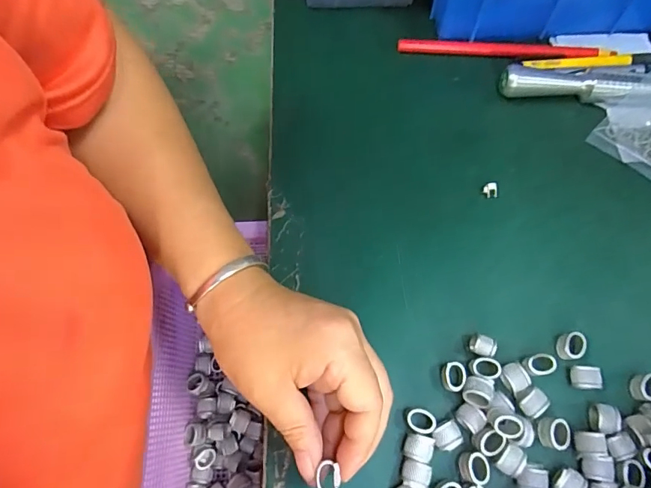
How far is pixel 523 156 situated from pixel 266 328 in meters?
0.22

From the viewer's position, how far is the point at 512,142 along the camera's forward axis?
32.2cm

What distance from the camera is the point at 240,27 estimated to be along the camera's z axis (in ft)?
4.38

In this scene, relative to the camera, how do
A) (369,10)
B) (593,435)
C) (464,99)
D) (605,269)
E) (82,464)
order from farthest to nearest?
(369,10)
(464,99)
(605,269)
(593,435)
(82,464)

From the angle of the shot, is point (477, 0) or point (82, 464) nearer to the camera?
point (82, 464)

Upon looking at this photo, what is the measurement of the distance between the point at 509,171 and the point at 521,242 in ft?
0.17

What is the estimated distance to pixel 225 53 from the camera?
52.57 inches

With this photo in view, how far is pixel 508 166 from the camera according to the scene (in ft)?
1.03

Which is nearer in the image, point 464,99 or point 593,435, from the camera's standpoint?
point 593,435

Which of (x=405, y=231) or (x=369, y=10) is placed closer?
(x=405, y=231)

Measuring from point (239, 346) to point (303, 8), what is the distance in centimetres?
29.9

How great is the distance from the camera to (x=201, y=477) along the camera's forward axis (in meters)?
0.34

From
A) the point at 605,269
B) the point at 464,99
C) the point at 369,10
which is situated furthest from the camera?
the point at 369,10

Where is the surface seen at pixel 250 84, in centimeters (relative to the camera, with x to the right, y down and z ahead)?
(-21.3, -45.4, 126.6)

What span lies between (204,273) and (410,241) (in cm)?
14.2

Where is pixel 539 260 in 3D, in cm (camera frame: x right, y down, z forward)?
(14.3, 1.1, 29.4)

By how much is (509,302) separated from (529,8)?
0.21m

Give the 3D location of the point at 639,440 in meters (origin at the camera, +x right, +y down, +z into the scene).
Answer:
(0.178, 0.112, 0.247)

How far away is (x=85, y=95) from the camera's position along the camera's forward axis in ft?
0.71

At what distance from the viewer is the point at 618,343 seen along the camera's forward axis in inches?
10.91

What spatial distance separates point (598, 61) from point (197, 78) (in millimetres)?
1243

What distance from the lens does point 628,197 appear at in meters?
0.31

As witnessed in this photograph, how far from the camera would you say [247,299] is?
22.5 cm
